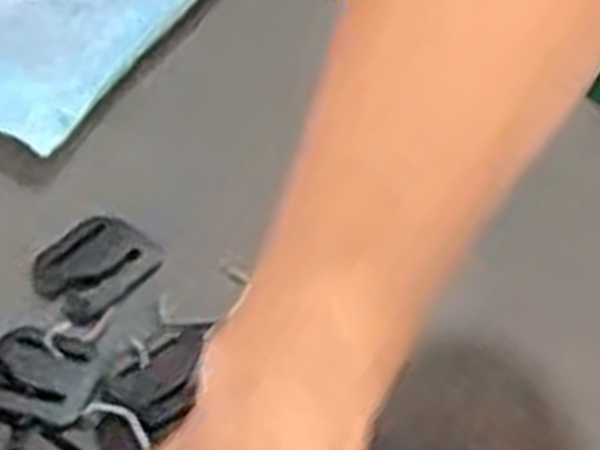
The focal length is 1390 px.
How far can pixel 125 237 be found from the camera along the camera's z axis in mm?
534

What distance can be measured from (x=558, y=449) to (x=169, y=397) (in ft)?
0.444

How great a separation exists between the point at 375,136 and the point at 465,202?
0.031m

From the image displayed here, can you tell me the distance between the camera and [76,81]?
0.554m

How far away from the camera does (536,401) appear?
48.3cm

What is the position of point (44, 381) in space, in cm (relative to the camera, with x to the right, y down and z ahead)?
(-8.6, 5.4, 49.9)

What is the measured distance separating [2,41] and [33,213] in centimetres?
7.2

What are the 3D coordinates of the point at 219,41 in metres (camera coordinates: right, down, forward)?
(-0.034, -0.079, 0.610)

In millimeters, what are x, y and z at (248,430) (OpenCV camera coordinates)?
(-12, 51, 351)

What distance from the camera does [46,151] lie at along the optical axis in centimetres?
54.9

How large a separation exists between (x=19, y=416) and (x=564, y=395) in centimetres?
18.7

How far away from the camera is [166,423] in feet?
1.601

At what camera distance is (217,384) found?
362mm

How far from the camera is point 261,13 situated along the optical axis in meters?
0.619

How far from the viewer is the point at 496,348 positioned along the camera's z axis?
0.489 metres

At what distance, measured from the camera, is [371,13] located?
1.136 ft
